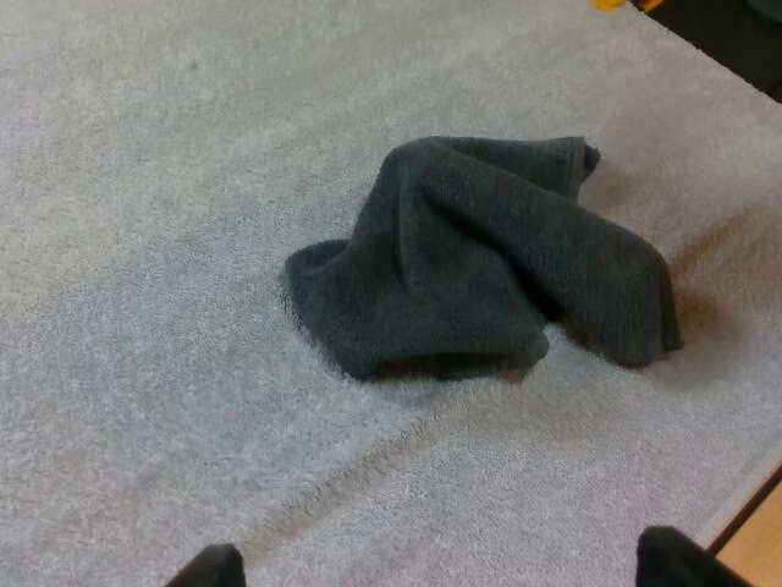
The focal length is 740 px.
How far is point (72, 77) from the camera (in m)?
0.512
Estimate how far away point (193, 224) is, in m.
0.461
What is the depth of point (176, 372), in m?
0.403
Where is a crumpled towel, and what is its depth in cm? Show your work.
Location: (477, 257)
Edge pixels: (287, 269), (650, 244)
Size in the image = √((650 − 287)² + (269 − 244)²) = 364 px
Physical size ≈ 21.5 cm
Depth = focal length × physical size / size in the image = 740 × 21.5 / 364 = 43.7 cm
